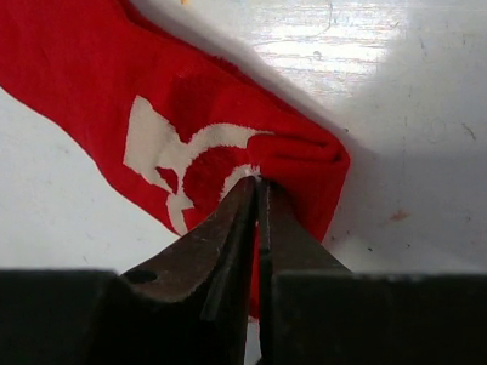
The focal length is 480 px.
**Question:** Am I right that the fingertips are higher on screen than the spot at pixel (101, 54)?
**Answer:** No.

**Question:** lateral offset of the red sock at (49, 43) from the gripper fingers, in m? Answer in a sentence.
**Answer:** To be in line with the red sock at (49, 43), the fingertips should slide 0.081 m to the left.

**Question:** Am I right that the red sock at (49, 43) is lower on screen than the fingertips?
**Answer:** No.

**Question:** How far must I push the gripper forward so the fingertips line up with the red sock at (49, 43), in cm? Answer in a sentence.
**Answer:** The red sock at (49, 43) lies ahead of the gripper tips, along the gripper axis, by 5.9 cm.

